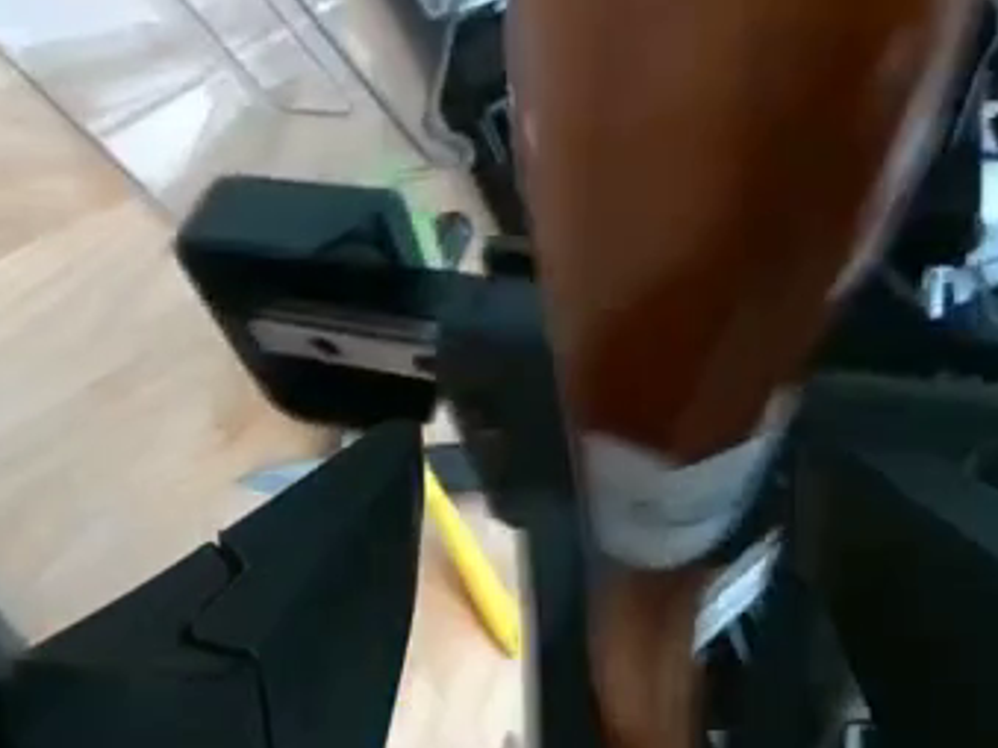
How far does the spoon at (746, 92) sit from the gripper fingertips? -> 58 millimeters
